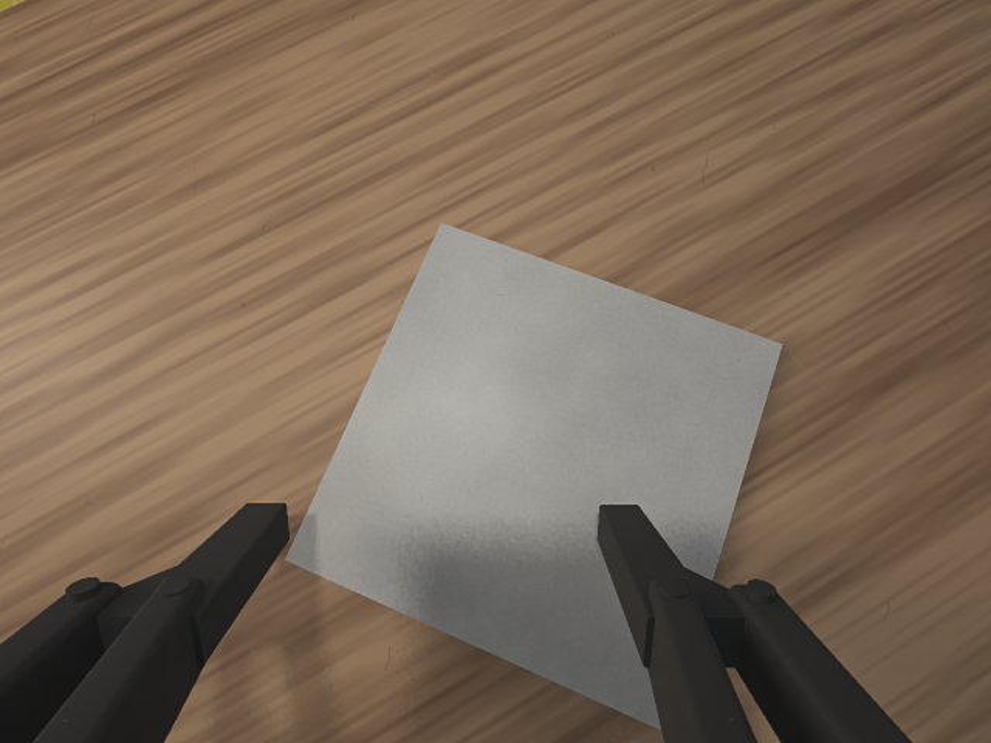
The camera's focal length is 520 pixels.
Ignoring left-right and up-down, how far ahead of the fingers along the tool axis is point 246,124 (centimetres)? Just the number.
7.3
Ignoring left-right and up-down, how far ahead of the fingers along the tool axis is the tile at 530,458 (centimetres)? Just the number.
1.9
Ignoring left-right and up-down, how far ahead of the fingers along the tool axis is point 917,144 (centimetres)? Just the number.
5.9
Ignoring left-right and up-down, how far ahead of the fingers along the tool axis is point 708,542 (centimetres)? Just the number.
0.8
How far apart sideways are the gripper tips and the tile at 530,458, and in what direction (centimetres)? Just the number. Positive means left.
-2.2
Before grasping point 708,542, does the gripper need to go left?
No.
